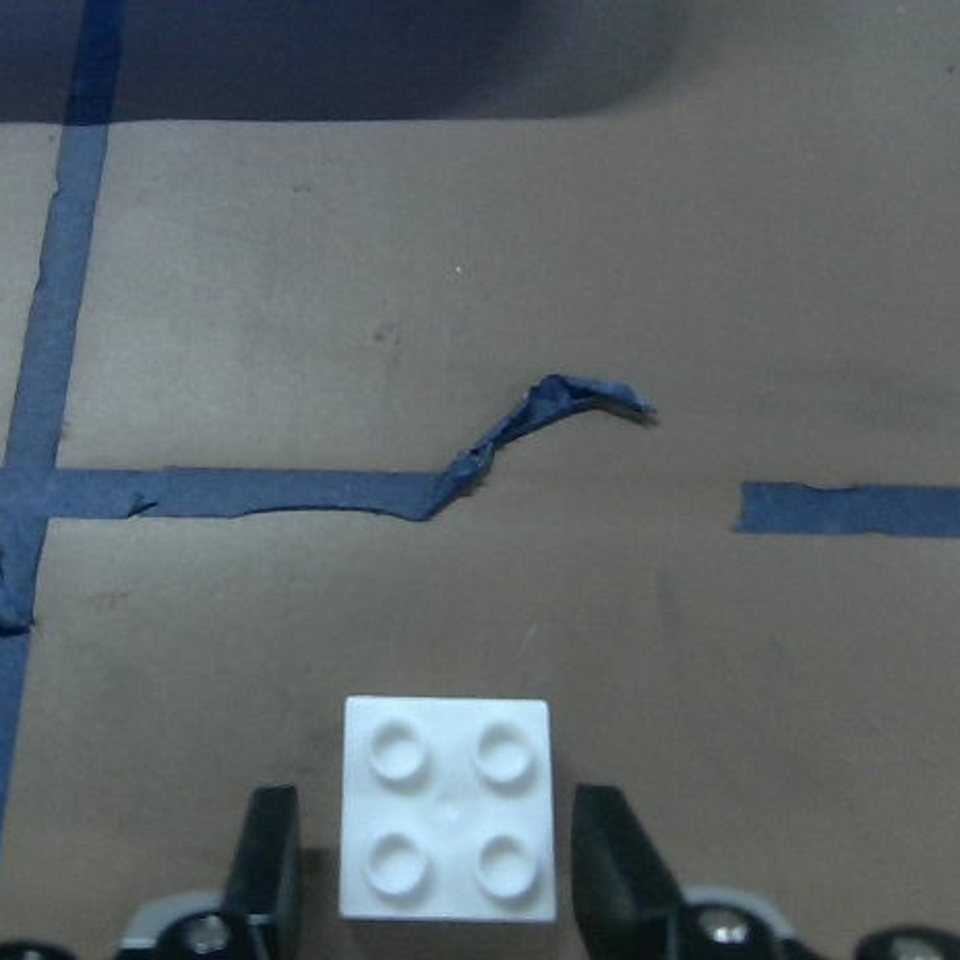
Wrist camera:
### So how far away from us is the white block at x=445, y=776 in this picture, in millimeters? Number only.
146

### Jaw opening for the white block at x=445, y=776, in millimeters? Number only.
31

